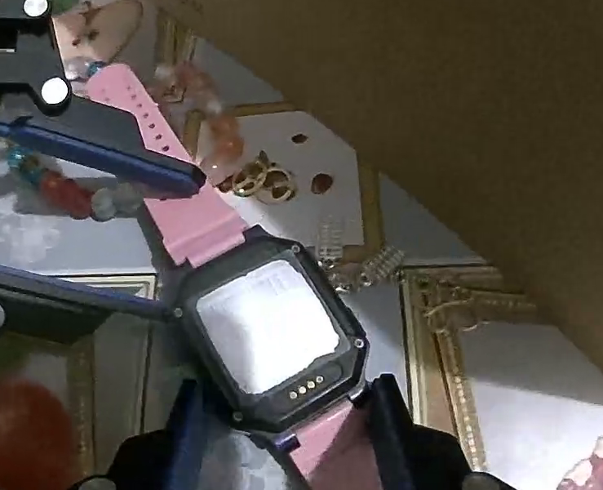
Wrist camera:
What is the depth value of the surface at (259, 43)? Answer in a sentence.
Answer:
The camera is separated from the surface at (259, 43) by 6.3 inches.
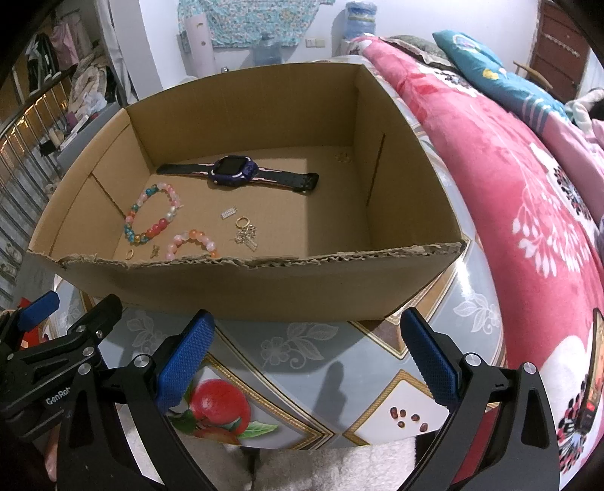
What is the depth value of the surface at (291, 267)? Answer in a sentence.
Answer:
The camera is separated from the surface at (291, 267) by 3.1 inches.
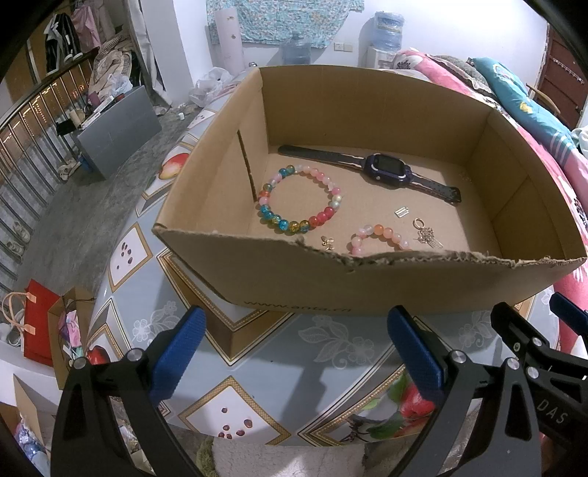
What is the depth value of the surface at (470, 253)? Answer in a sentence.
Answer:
The camera is separated from the surface at (470, 253) by 2.8 inches.
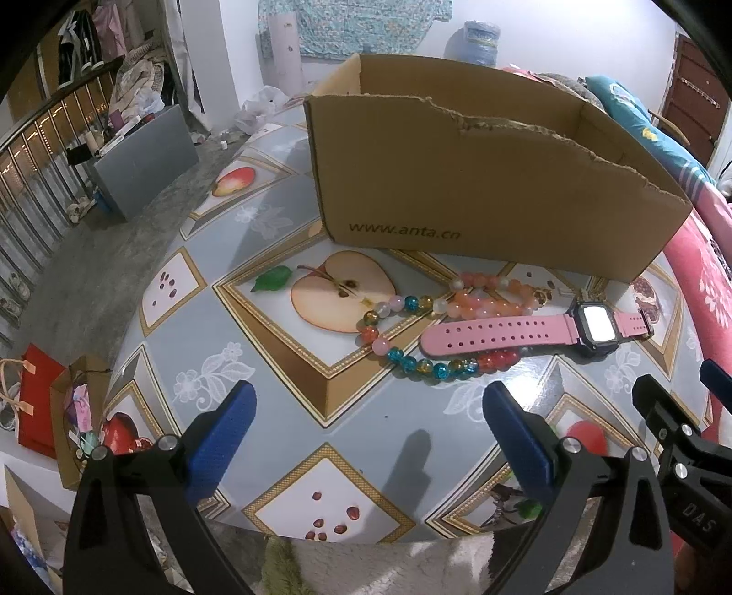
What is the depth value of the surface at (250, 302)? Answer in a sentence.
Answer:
The camera is separated from the surface at (250, 302) by 7.7 inches.
